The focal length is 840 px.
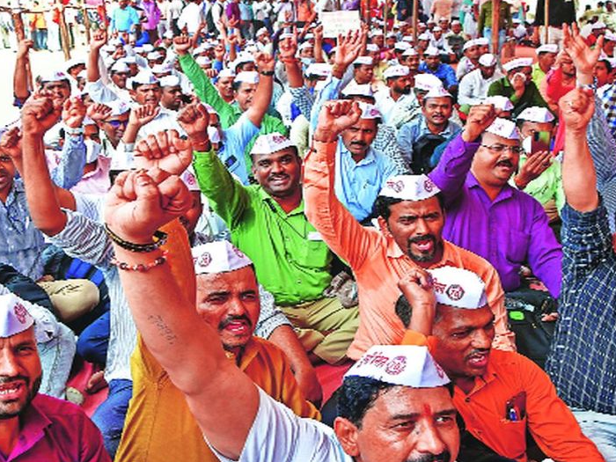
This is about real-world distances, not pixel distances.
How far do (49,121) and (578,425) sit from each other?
2098mm

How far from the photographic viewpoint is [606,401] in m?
2.83

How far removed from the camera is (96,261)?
3244mm

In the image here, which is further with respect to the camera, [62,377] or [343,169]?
[343,169]

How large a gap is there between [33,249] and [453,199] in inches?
86.3

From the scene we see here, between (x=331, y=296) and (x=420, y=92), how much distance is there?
14.1 feet

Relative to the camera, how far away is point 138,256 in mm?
1594

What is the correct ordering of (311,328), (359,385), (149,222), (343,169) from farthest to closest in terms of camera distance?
(343,169) > (311,328) > (359,385) > (149,222)

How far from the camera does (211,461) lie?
2.25 meters

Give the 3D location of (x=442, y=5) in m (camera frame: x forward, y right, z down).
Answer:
(18.44, 2.95, -4.95)

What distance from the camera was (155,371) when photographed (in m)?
2.13

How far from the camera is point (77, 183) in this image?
5.52 meters

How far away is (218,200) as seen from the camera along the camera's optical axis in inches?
154

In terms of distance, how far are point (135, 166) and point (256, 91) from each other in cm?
381

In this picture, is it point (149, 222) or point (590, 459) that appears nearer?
point (149, 222)

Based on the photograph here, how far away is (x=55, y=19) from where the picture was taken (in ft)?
34.0

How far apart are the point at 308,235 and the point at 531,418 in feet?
5.46

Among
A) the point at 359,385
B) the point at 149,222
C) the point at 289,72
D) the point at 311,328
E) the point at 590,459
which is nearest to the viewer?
the point at 149,222

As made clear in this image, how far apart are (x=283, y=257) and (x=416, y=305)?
1723mm

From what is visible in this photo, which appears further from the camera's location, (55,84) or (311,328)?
(55,84)

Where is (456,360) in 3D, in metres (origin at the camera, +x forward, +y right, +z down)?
(2.58, 0.46, 0.40)

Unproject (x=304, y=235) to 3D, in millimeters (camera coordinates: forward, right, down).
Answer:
(4063, -19, 21)

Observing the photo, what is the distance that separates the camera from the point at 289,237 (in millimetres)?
4067
